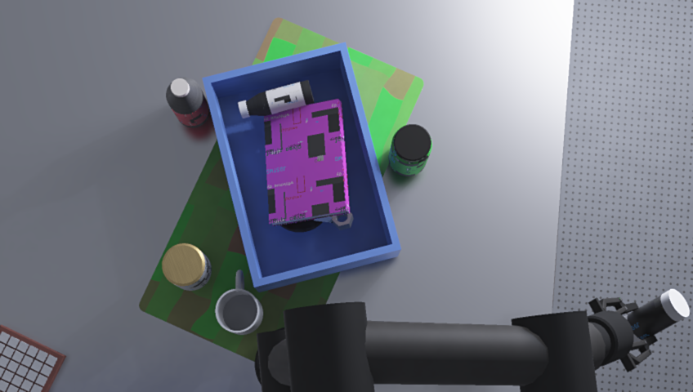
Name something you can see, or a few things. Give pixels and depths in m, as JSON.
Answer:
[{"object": "nut", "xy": [342, 224], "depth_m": 1.987}, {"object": "can", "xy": [186, 267], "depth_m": 1.967}]

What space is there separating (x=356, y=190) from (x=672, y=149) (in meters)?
1.227

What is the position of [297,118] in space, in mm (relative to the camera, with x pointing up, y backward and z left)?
(137, -2034, 86)

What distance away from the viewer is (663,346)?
2.911 meters

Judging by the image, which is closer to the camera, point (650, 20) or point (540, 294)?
point (540, 294)

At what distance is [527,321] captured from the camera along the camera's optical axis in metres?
1.474

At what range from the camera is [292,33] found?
2147mm

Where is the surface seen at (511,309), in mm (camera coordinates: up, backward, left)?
(-206, -2070, -299)

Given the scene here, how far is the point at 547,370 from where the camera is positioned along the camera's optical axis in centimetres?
145.4

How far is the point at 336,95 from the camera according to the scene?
2.126m

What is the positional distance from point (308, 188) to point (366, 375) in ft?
2.215

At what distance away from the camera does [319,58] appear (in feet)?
6.677

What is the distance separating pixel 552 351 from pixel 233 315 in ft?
2.508

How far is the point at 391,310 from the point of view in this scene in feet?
6.786

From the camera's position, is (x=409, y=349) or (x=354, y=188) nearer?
(x=409, y=349)

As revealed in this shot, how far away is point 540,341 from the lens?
1459 mm

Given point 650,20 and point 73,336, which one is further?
point 650,20

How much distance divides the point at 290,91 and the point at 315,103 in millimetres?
112
